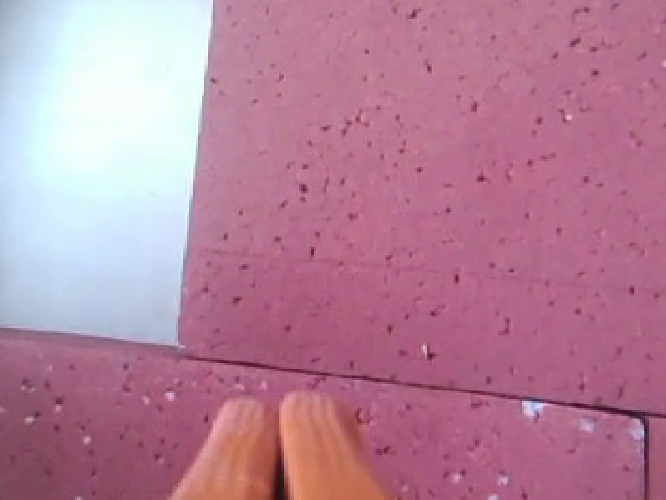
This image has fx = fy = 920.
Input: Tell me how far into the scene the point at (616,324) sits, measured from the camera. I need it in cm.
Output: Approx. 21.7 centimeters.
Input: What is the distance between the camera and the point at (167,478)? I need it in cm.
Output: Approx. 22.3 centimeters.
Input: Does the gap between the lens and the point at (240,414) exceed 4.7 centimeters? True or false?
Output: True.
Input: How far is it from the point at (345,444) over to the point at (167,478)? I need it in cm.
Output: Approx. 13.2 centimeters.
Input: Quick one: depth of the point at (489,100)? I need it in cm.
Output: Approx. 22.4 centimeters.
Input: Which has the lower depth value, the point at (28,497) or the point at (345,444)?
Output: The point at (345,444).
